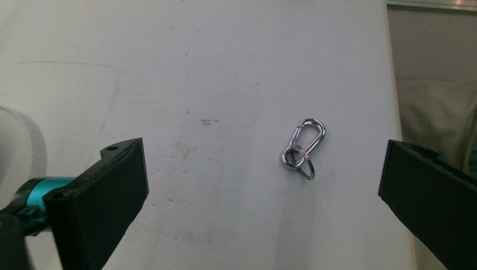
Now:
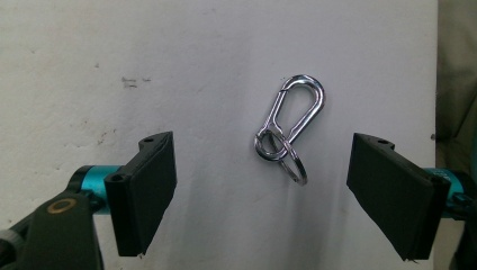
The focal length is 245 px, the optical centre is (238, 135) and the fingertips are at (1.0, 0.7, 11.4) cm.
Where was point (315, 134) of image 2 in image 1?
[319, 154]
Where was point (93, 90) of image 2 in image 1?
[184, 126]
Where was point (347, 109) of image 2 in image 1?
[340, 139]
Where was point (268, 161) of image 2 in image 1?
[291, 168]
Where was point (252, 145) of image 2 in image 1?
[280, 159]
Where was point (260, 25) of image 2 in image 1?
[285, 92]
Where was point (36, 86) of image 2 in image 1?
[151, 123]
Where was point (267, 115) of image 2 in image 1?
[289, 141]
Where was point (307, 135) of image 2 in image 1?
[314, 154]
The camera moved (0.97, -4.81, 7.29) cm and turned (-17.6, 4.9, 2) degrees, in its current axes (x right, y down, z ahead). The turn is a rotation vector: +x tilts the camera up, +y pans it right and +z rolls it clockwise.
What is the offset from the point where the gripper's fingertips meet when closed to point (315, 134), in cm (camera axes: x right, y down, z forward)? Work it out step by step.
Same point in image 1: (319, 154)
Lens distortion: small
Corrected for the turn = (319, 154) rotated by (17.6, -4.9, -2) degrees = (297, 76)
Parallax in y = 76 − 134 = -58 px
Pixels from centre = 76 − 135 = -59 px
Depth = (focal length × move down − pixels from centre × move ahead) ÷ parallax = (245 × (-4.81) − (-59) × 7.29) ÷ (-58) = (-1178.45 − (-430.11)) ÷ (-58) = -748.34 ÷ (-58) = 12.9 cm
Right of the camera = (x − centre x) × depth ÷ focal length = (315 − 238) × 12.9 ÷ 245 = 4.1 cm
Down from the camera = (y − centre y) × depth ÷ focal length = (134 − 135) × 12.9 ÷ 245 = -0.1 cm
Offset = (right, down, depth) − fingertips = (4.1, -0.1, 12.9) − (1.0, 0.7, 11.4) = (3.1, -0.8, 1.5) cm
Would closing now pinch that exact spot? no
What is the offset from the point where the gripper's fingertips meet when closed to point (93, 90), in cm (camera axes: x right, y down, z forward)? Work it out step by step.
Same point in image 1: (184, 126)
Lens distortion: small
Corrected for the turn = (184, 126) rotated by (17.6, -4.9, -2) degrees = (156, 49)
Parallax in x = 156 − 93 = 63 px
Pixels from centre = 156 − 238 = -82 px
Depth = (focal length × move right − pixels from centre × move ahead) ÷ parallax = (245 × 0.97 − (-82) × 7.29) ÷ 63 = (237.65 − (-597.78)) ÷ 63 = 835.43 ÷ 63 = 13.3 cm
Right of the camera = (x − centre x) × depth ÷ focal length = (93 − 238) × 13.3 ÷ 245 = -7.9 cm
Down from the camera = (y − centre y) × depth ÷ focal length = (90 − 135) × 13.3 ÷ 245 = -2.4 cm
Offset = (right, down, depth) − fingertips = (-7.9, -2.4, 13.3) − (1.0, 0.7, 11.4) = (-8.9, -3.1, 1.9) cm
Would closing now pinch that exact spot? no
